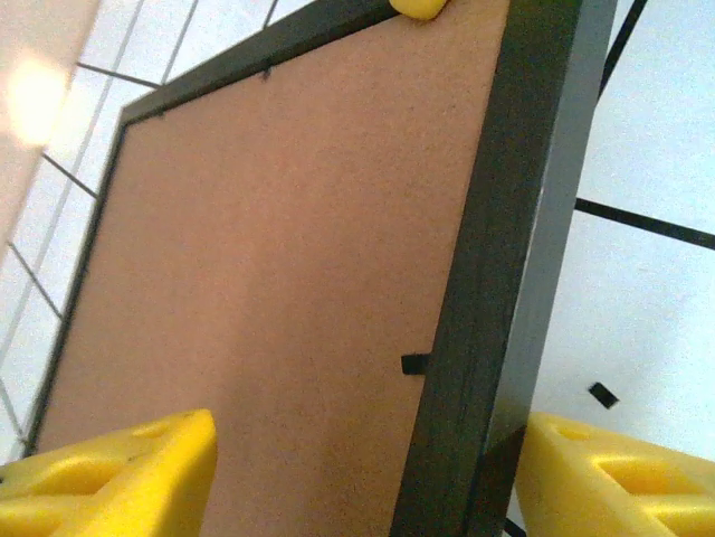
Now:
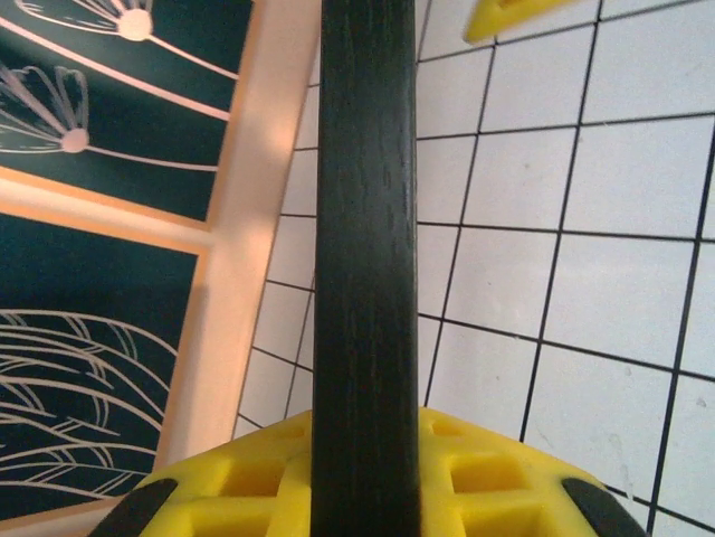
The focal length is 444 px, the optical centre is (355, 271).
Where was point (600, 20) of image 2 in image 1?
out of view
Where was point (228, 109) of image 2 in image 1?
out of view
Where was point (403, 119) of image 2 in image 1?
moved
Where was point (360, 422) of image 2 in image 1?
moved
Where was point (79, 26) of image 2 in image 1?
out of view
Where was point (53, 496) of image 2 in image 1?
out of view
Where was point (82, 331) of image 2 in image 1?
out of view
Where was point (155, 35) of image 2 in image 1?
out of view
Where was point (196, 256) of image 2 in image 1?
out of view
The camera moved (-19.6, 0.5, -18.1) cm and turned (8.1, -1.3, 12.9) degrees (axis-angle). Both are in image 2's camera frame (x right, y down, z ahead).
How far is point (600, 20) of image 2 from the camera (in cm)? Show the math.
Same point in image 1: out of view, so can't triangulate
Depth: about 40.4 cm
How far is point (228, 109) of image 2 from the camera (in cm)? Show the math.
Same point in image 1: out of view, so can't triangulate
Depth: about 58.2 cm
